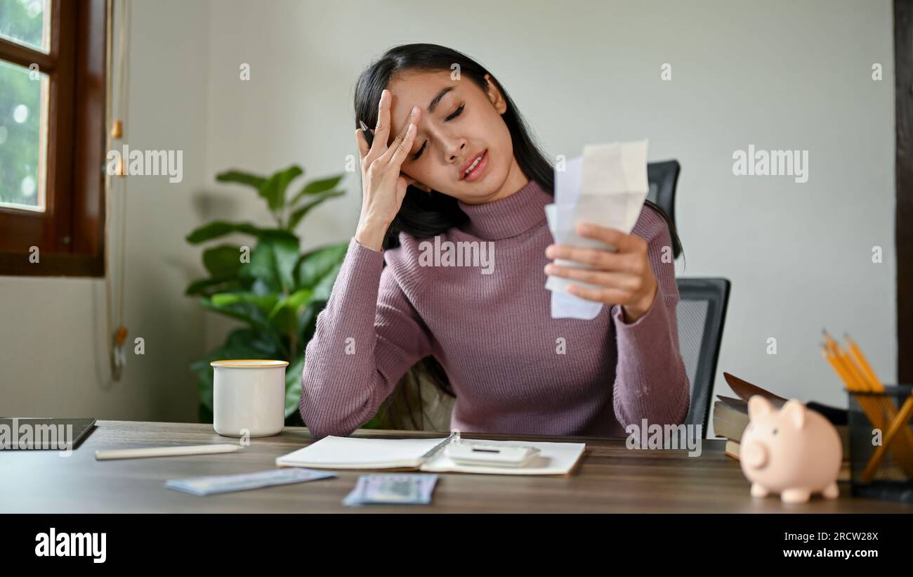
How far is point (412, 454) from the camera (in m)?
0.936
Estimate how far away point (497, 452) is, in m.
0.886
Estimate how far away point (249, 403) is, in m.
1.120
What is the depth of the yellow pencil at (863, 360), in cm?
73.6
